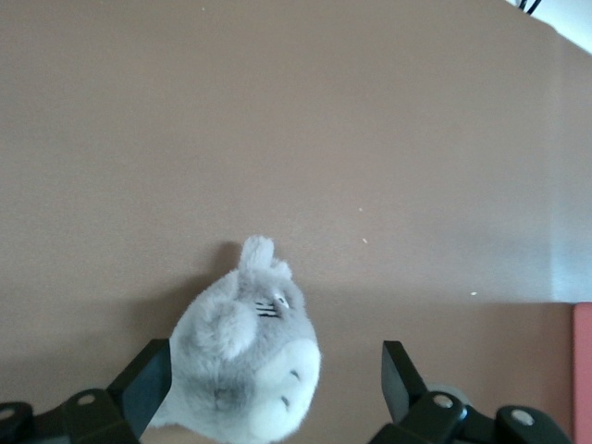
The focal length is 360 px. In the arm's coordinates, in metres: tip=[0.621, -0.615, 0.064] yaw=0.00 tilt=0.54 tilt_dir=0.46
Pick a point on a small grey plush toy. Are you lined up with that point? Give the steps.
Small grey plush toy: pixel (245, 355)
Where the gripper would land: (276, 361)
Offset right in the image ≈ -0.017 m
Offset up in the image ≈ 0.005 m
Image right, in the arm's axes = (cos(yaw), sin(yaw)) = (cos(0.00), sin(0.00)) = (1.000, 0.000)
Image up, in the arm's axes = (-sin(yaw), cos(yaw)) = (0.000, 1.000)
Move = offset right × image right + offset up × image up = -0.017 × (1.000, 0.000) + 0.005 × (0.000, 1.000) = (-0.017, 0.005) m
Target = tip + move = (0.621, -0.615) + (-0.017, 0.005) = (0.604, -0.610) m
Distance to move = √((-0.017)² + 0.005²) = 0.018 m
Lined up (within 0.02 m)? 0.018 < 0.02, so yes
